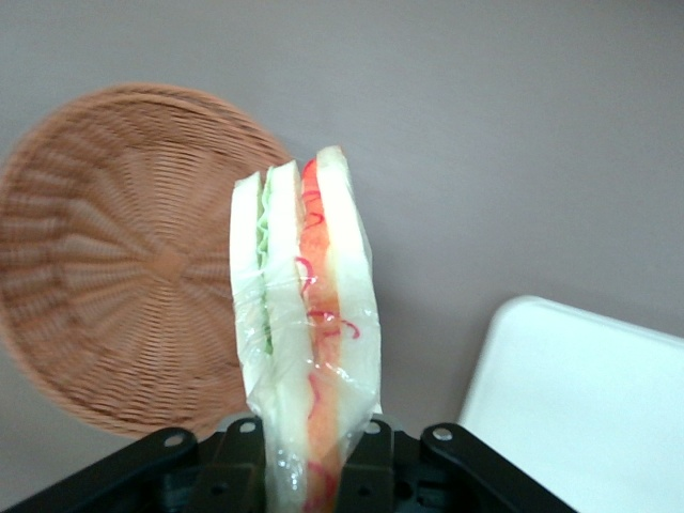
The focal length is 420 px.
[request] How far off is the spot at pixel <371, 384> from whoever took this picture in cm? Return JSON.
[reply] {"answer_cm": 12.3}
[request] What distance separates the spot at pixel <267, 19> from the camera in cm? Return JSON.
[reply] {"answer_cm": 36.7}
[request] What's the distance to the sandwich @ <305, 331> from the camera position in cm? Return JSON.
[reply] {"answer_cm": 12.6}
[request] Estimate how far from the lens the spot at pixel <127, 324> is. Measure in cm. Return JSON.
[reply] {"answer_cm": 38.5}
[request] Depth to the spot at pixel <197, 313>, please. Measure in cm. Return JSON.
[reply] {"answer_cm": 38.1}
[request] So how far away from us is the spot at pixel <73, 138> in this picture in cm? Return JSON.
[reply] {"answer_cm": 34.5}
